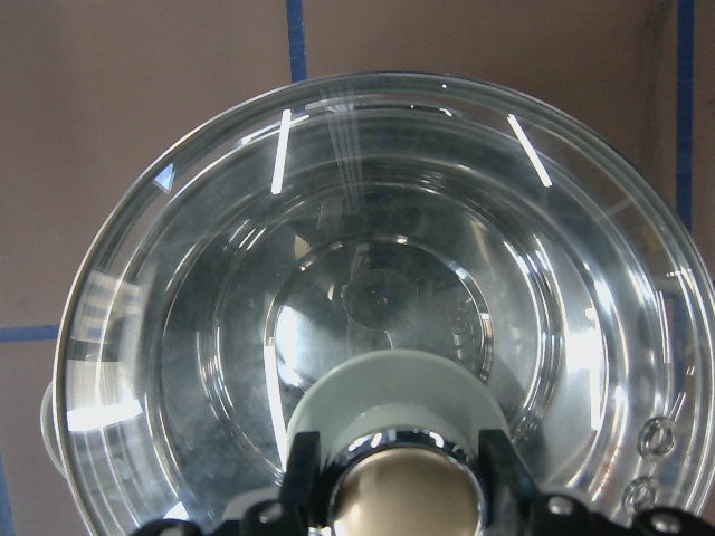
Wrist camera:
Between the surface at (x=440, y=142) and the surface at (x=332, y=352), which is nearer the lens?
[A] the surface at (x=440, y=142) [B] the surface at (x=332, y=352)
[A]
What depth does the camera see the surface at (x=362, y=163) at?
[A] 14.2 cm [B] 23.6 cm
[B]
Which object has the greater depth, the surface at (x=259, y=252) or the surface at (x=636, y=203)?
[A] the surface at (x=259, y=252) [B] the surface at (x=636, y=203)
[A]
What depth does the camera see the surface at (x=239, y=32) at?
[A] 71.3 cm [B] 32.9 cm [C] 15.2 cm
[B]
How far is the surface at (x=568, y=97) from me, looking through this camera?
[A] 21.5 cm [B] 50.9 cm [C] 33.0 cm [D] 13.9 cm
[C]
